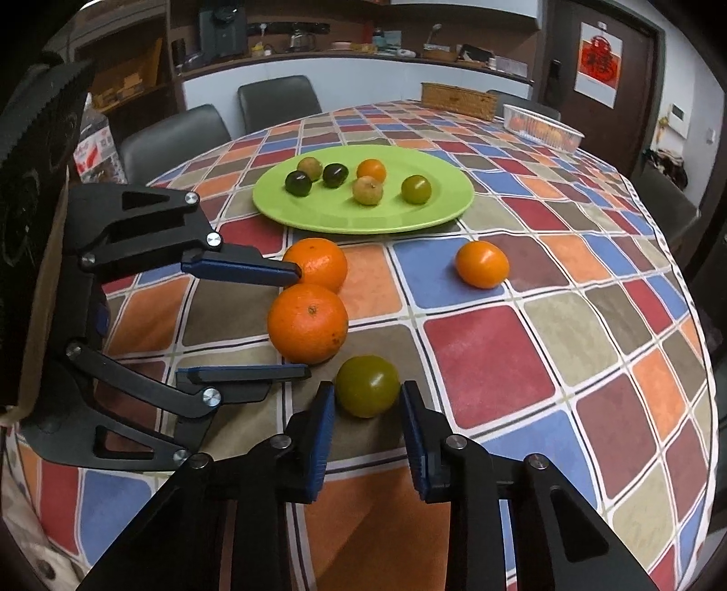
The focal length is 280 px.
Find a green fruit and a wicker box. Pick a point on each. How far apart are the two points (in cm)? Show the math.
Green fruit: pixel (367, 385), depth ≈ 11.1 cm
Wicker box: pixel (457, 100), depth ≈ 68.9 cm
Gap across the image ≈ 78.2 cm
Depth gap = 68.9 − 11.1 = 57.8 cm
Total distance = √(gap across the image² + depth gap²) = √(78.2² + 57.8²) = 97.2 cm
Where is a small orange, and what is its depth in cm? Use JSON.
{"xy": [482, 265], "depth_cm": 16.5}
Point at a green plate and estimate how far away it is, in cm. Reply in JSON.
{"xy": [436, 200], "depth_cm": 23.7}
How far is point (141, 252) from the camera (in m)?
0.085
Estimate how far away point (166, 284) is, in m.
0.185
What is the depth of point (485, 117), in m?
0.684
